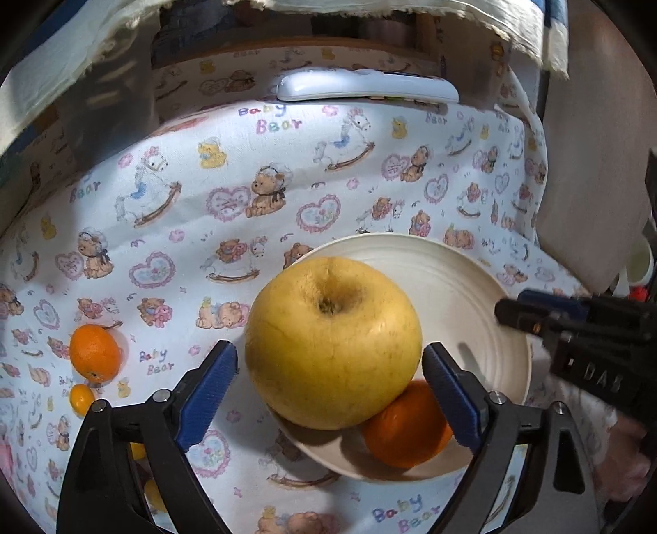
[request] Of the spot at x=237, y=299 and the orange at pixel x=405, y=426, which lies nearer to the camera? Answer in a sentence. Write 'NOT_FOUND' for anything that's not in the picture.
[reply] Between the spot at x=237, y=299 and the orange at pixel x=405, y=426, the lens is nearest to the orange at pixel x=405, y=426.
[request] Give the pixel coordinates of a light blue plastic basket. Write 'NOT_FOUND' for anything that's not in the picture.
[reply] NOT_FOUND
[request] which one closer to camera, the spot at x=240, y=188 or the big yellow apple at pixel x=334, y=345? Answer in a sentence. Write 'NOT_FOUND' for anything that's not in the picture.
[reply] In this photo, of the spot at x=240, y=188 and the big yellow apple at pixel x=334, y=345, the one closer to the camera is the big yellow apple at pixel x=334, y=345.
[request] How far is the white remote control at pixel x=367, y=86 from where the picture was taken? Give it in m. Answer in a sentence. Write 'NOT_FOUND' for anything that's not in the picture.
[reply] From the viewpoint of this photo, the white remote control at pixel x=367, y=86 is 0.13 metres away.
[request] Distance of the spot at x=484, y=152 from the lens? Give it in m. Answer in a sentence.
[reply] Along the camera's viewing axis, the spot at x=484, y=152 is 0.22 metres out.
